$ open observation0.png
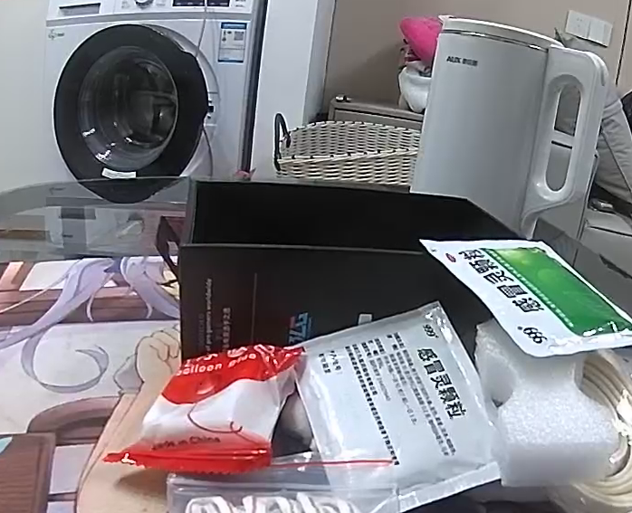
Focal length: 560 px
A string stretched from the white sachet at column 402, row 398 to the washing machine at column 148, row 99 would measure 147.9 centimeters.
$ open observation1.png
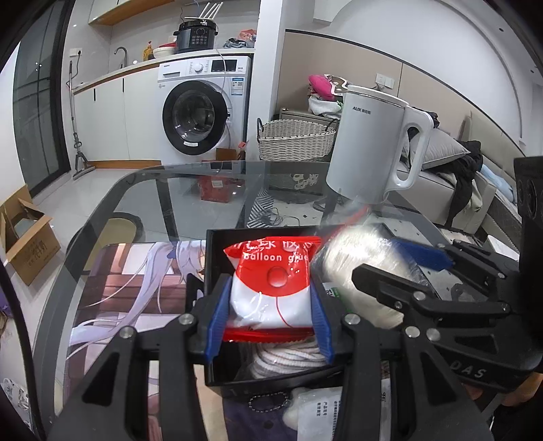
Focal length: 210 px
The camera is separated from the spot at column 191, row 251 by 24.0 centimeters.
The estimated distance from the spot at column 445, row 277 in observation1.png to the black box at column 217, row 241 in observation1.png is 33.9 centimeters.
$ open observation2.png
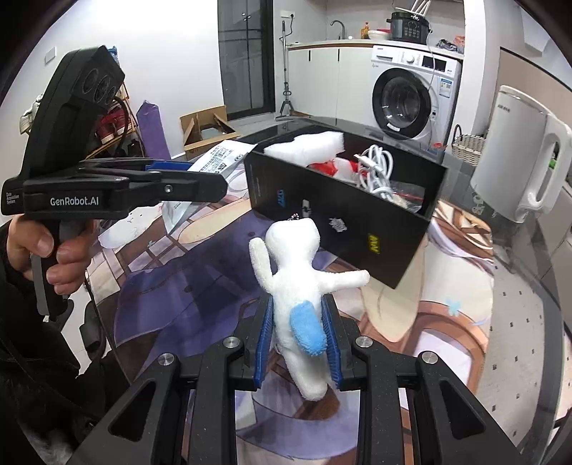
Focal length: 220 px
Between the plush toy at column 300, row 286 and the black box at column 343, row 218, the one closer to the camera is the plush toy.
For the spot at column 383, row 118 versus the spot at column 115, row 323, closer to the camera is the spot at column 115, row 323.
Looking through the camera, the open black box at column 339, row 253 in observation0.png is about 22.9 centimeters away.
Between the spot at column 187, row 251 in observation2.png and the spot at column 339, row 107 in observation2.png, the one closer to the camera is the spot at column 187, row 251 in observation2.png.
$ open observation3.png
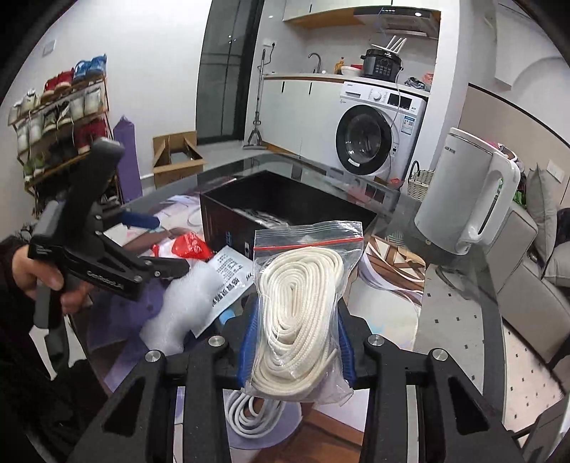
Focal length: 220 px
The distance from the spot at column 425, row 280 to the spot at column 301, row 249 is 25.8 centimeters.
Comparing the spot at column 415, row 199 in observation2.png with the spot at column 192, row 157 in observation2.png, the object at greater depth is the spot at column 192, row 157 in observation2.png.
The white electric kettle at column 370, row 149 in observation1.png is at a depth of 33.6 centimeters.
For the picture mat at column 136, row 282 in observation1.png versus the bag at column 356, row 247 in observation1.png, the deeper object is the picture mat.
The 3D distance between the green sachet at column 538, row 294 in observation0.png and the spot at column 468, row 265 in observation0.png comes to 3.2 centimeters.
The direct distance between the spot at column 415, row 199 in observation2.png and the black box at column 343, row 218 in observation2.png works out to 11.0 centimeters.
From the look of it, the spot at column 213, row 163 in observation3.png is 180.6 centimeters from the camera.
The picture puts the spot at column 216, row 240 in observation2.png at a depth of 21.0 centimeters.
